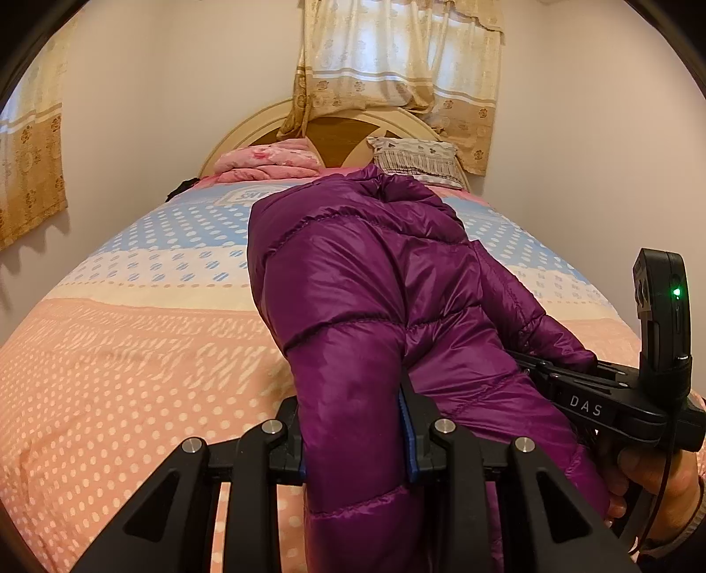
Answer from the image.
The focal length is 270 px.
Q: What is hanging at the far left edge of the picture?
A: It is a yellowish patterned curtain.
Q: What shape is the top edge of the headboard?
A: Curved, like an arch
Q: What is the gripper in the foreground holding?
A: A purple puffy jacket
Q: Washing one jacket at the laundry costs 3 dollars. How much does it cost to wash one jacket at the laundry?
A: It costs 3 dollars to wash one jacket.
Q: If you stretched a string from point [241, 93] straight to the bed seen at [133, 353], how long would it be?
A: 190.8 cm.
